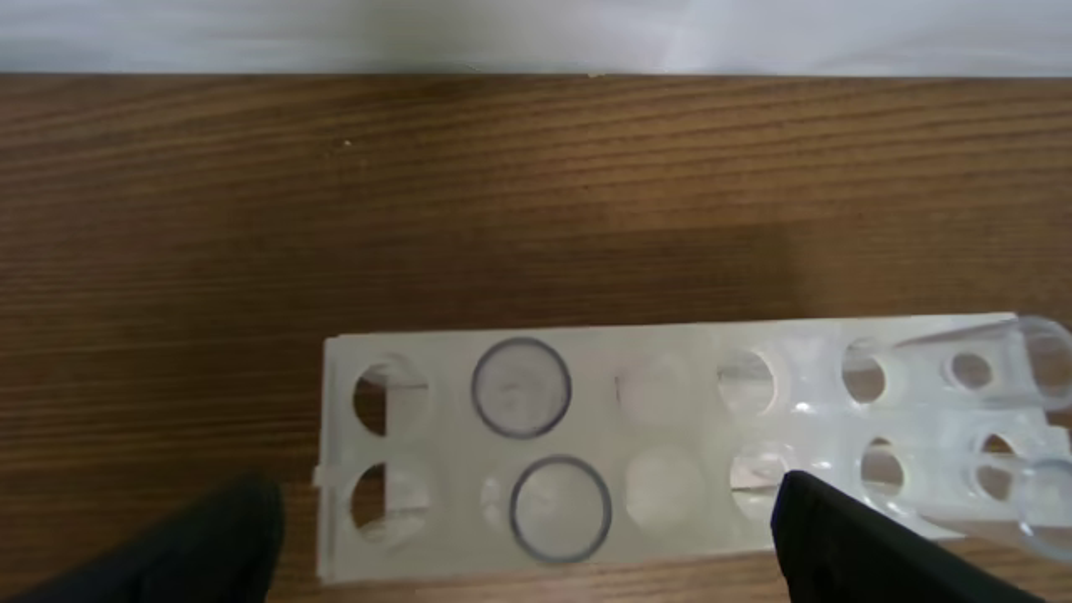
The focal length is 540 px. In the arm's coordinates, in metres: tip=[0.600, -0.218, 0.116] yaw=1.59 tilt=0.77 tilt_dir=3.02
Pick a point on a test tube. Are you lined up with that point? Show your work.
Test tube: at (989, 494)
Going straight down, the gripper lands at: (514, 494)
Error right in the image ≈ 0.117 m
Error up in the image ≈ 0.003 m
Image right, in the arm's axes = (cos(yaw), sin(yaw)) = (cos(1.59), sin(1.59)) = (-0.019, 1.000)
Image up, in the arm's axes = (-sin(yaw), cos(yaw)) = (-1.000, -0.019)
Move = error right × image right + error up × image up = 0.117 × (-0.019, 1.000) + 0.003 × (-1.000, -0.019) = (-0.005, 0.117) m
Goal = tip + move = (0.600, -0.218) + (-0.005, 0.117) = (0.595, -0.101) m
Length of the move = √((-0.005)² + 0.117²) = 0.117 m
Lined up (within 0.02 m)? 0.117 ≥ 0.02, so no
